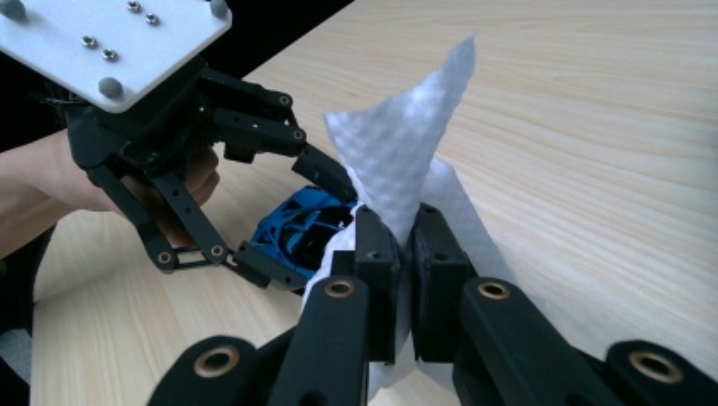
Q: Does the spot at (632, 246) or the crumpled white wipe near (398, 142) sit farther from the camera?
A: the spot at (632, 246)
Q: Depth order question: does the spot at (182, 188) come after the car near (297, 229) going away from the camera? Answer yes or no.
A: no
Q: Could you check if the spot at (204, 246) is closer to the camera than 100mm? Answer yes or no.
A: no
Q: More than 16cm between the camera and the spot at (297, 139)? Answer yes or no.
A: yes
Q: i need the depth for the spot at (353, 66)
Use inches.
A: 16.3in
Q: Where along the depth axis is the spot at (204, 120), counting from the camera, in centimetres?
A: 18.9cm
